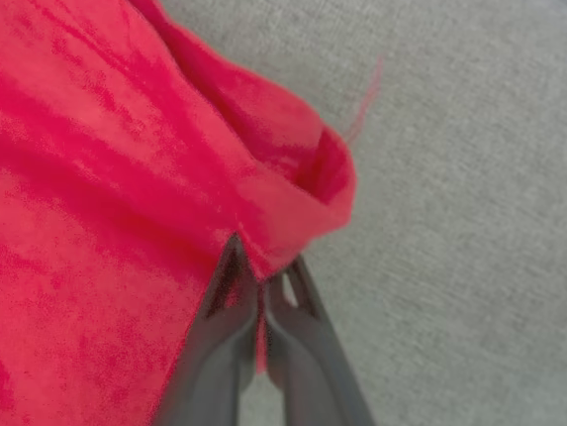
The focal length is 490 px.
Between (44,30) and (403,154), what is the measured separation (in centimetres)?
12.0

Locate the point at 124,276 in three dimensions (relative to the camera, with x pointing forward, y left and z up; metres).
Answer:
(0.149, 0.050, -0.020)

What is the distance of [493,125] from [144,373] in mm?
144

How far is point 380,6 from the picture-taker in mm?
168

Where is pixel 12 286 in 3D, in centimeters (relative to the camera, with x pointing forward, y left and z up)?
(14.2, 8.2, -2.2)

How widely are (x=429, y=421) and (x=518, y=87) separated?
0.396 ft

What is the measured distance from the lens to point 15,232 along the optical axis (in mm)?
142

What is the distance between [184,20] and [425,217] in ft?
0.33

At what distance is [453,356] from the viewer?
16.8cm

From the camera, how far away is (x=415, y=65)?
6.66 inches

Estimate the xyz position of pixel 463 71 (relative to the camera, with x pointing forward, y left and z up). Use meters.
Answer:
(0.173, -0.062, 0.049)

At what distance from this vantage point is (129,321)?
14.8 cm

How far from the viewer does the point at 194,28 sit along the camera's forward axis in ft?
0.50

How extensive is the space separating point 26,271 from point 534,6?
199 millimetres

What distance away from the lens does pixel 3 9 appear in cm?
13.9

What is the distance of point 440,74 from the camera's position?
0.17 meters

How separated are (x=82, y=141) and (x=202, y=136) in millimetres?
37

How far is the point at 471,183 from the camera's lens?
0.17 m
